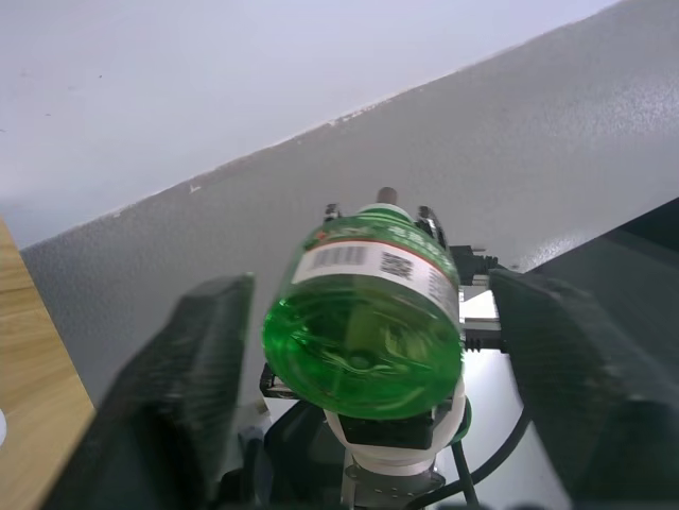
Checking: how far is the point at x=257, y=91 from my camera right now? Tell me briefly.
The point at x=257, y=91 lies at roughly 46.7 cm from the camera.

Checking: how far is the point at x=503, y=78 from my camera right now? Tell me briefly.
The point at x=503, y=78 lies at roughly 72.3 cm from the camera.

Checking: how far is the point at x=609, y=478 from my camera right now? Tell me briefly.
The point at x=609, y=478 lies at roughly 6.1 cm from the camera.

